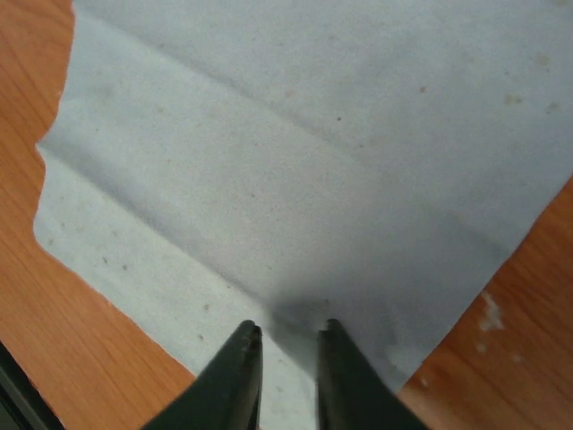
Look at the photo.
How far does the camera sit from the cloth near (295,161) (inches)? Digits only. 3.5
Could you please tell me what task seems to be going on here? The gripper seems to be reaching for or handling a thin, creased sheet of material.
How far is it from the cloth near (295,161) over to pixel (549,28) (inches)? Digits only. 2.3
Range to pixel (549,28) (inches)? Digits only. 2.6
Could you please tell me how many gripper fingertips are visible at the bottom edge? Two fingertips
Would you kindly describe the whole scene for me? A pale, creased sheet that looks like cloth or paper, with small spots on it, lies on a brown, wood-like surface. Two dark gripper tips come in from the bottom edge. Part of something dark can also be seen in the lower left corner.
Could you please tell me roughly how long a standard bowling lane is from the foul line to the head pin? It is 60 feet, or about 18.3 metres, from the foul line to the head pin.
